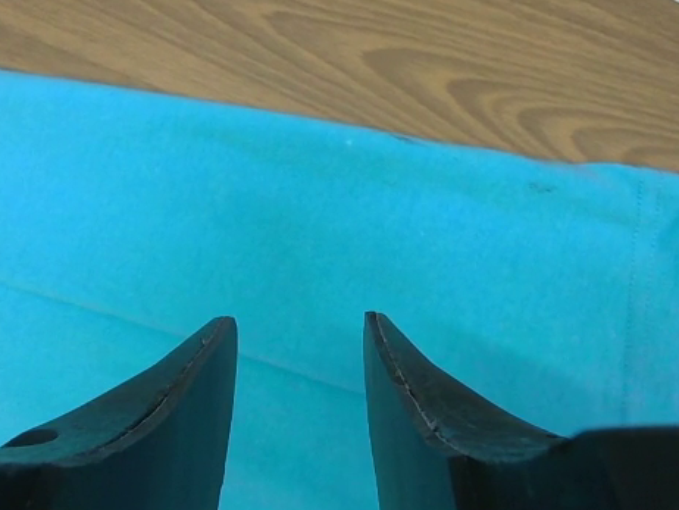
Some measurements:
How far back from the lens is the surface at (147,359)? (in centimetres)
Roughly 23.4 cm.
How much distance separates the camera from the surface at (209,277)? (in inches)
Roughly 9.2 in.
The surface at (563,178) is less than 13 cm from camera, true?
No.
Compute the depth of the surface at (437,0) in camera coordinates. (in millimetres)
Roughly 238 mm.
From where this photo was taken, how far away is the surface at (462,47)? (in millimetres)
Roughly 235 mm.
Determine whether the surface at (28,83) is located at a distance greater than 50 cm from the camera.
No.
